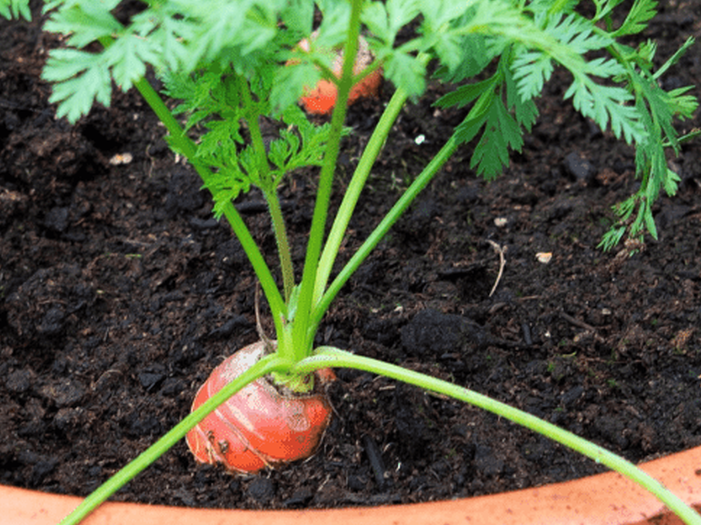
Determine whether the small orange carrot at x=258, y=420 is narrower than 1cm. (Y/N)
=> N
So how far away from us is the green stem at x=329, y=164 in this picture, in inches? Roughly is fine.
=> roughly 13in
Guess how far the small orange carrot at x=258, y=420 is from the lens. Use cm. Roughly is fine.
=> roughly 36cm
